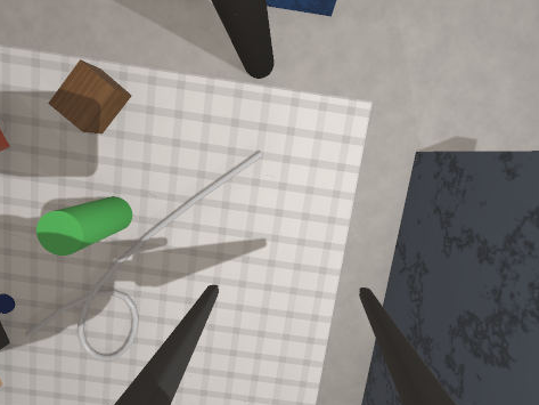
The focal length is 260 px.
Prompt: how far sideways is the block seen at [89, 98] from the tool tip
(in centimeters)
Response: From here, 14.5 centimeters to the left.

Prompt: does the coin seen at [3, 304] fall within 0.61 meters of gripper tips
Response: yes

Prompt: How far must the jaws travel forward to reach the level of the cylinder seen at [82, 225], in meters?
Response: The cylinder seen at [82, 225]: 0.042 meters.

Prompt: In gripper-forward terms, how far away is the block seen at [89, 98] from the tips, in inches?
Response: The block seen at [89, 98]: 3.0 inches.

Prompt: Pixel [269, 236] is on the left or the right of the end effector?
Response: My answer: left.

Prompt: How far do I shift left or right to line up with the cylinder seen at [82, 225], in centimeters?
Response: Roughly 13.4 centimeters to the left for the cylinder seen at [82, 225].

